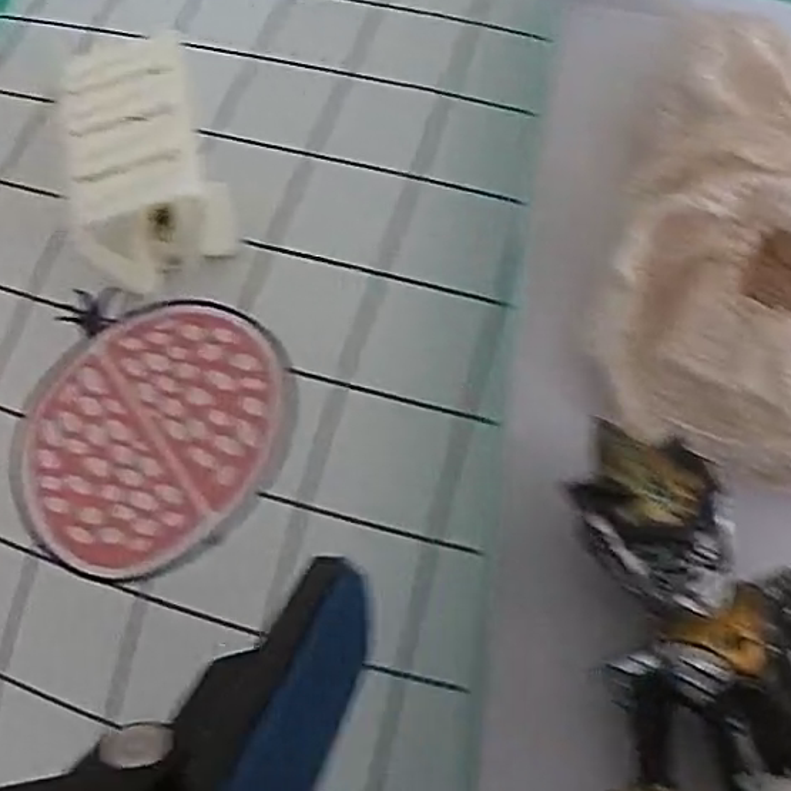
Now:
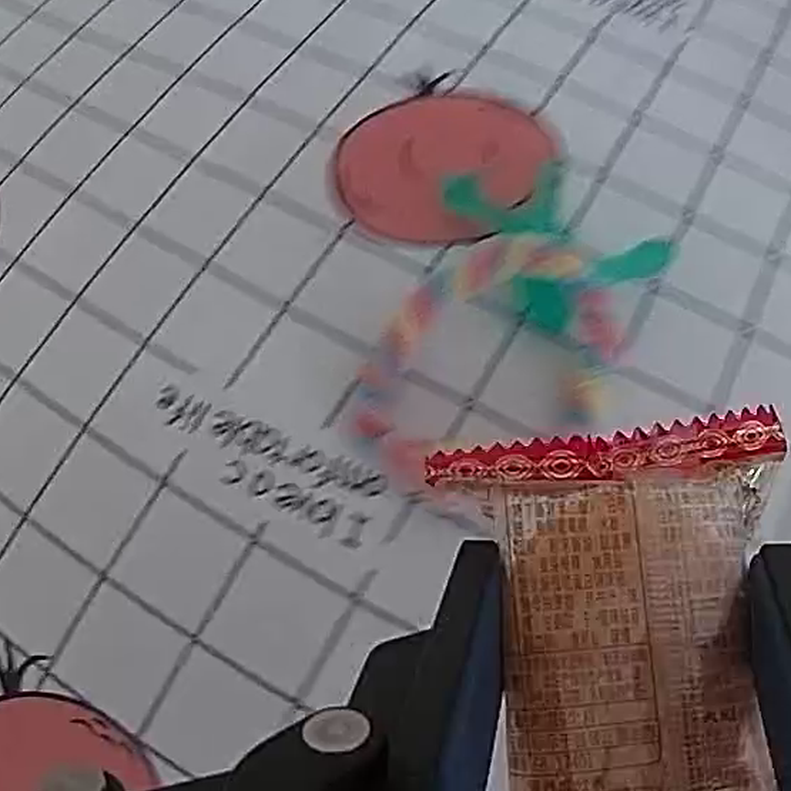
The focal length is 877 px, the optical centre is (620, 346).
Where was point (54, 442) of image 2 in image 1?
out of view
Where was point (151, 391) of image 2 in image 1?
out of view
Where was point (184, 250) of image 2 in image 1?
out of view
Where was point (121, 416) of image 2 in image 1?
out of view
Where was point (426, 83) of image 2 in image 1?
out of view
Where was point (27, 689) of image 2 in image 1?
out of view
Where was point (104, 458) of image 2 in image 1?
out of view
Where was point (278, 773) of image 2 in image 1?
on the gripper
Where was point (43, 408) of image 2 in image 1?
out of view
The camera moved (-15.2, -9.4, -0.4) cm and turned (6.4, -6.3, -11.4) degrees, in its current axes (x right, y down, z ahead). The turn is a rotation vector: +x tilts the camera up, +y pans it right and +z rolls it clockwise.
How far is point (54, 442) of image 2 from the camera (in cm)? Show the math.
In image 1: out of view, so can't triangulate
Depth ≈ 19.6 cm
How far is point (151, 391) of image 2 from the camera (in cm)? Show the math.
In image 1: out of view, so can't triangulate
Depth ≈ 20.9 cm
